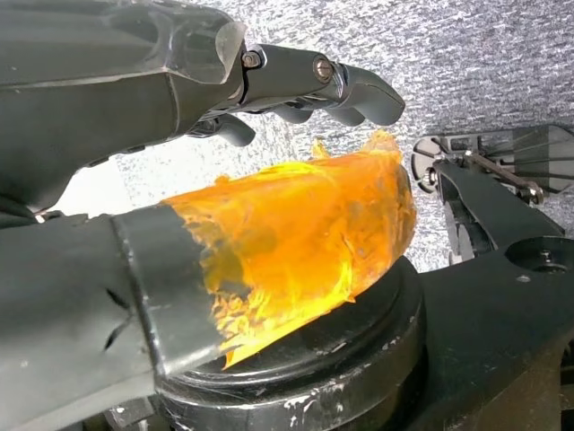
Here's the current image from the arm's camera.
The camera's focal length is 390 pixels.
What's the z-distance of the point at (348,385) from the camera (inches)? Maybe 4.4 in.
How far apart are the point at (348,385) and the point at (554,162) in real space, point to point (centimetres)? Approximately 52.2 cm.
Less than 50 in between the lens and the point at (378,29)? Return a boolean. true
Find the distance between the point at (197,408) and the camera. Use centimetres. About 11.2 cm.
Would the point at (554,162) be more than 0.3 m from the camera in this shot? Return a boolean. true
